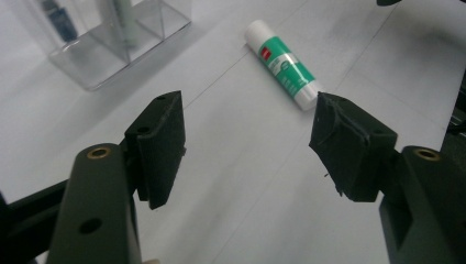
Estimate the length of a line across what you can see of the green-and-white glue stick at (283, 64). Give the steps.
Physical size ≈ 2.4 cm
Endpoints: (273, 73), (294, 55)
Apparent size = sqrt((294 - 273)^2 + (73 - 55)^2) = 28 px
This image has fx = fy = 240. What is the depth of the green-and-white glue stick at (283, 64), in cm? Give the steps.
Depth = focal length * physical size / apparent size = 240 * 2.4 / 28 = 20.6 cm
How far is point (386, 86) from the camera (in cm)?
24.8
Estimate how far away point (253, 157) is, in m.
0.189
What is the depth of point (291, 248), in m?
0.162
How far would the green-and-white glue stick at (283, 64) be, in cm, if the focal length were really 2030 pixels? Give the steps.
Depth = focal length * physical size / apparent size = 2030 * 2.4 / 28 = 174.0 cm
